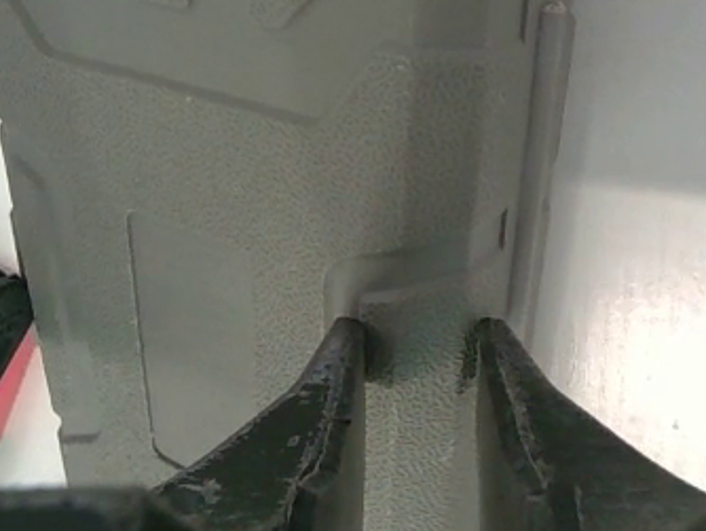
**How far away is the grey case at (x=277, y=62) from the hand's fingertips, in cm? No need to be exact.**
I estimate 5 cm.

